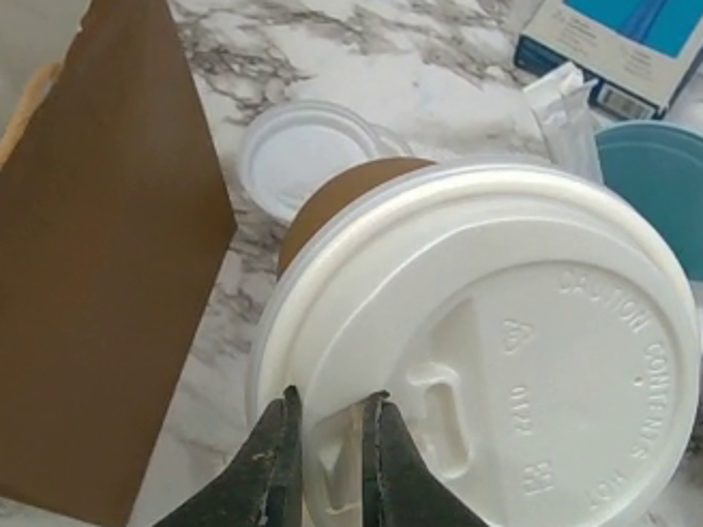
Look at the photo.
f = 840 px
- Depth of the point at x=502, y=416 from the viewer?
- 15.3 cm
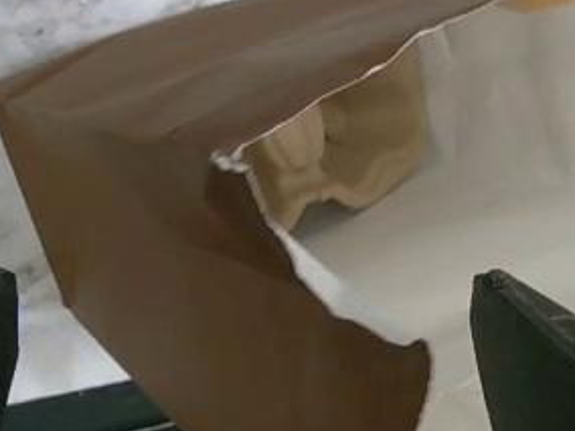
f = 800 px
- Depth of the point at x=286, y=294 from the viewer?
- 14.8 cm
